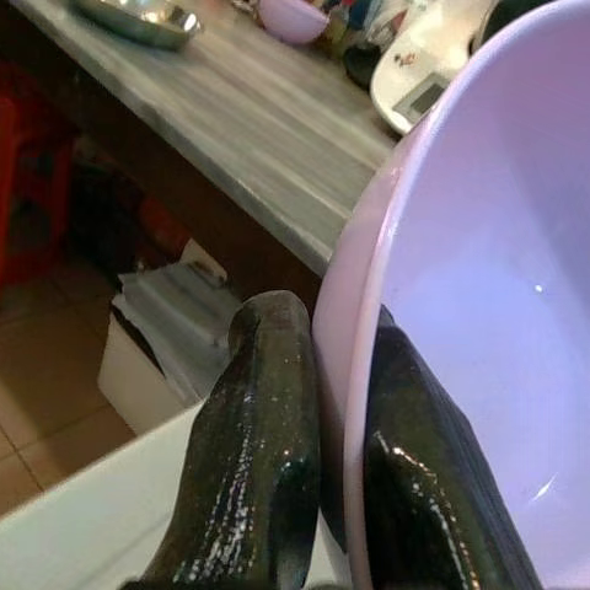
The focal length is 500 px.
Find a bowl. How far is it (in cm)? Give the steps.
Position in the image: (293, 21)
Edge pixels: (262, 22), (327, 22)
Size in pixels = 327 - 262 = 65 px
Actual size ≈ 11.4 cm
Distance = focal length × actual size / size in pixels = 500 × 11.4 / 65 = 87.7 cm
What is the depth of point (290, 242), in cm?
35.4
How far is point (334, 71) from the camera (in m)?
0.882
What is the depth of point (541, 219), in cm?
12.7
